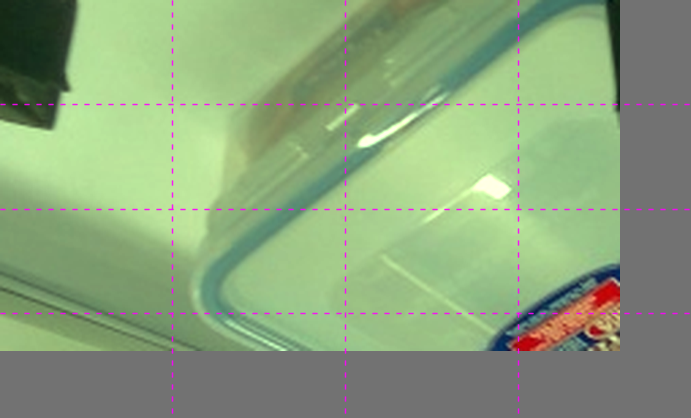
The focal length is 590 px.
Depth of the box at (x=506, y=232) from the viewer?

14.1 centimetres

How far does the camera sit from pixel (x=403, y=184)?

13.1 centimetres

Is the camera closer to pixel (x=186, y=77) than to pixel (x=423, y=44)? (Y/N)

N

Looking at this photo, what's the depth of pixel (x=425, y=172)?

13.0 centimetres

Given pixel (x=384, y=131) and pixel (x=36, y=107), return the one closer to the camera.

pixel (x=36, y=107)

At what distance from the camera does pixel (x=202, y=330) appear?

25.9 centimetres

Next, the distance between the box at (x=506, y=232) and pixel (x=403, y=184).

3.2 centimetres

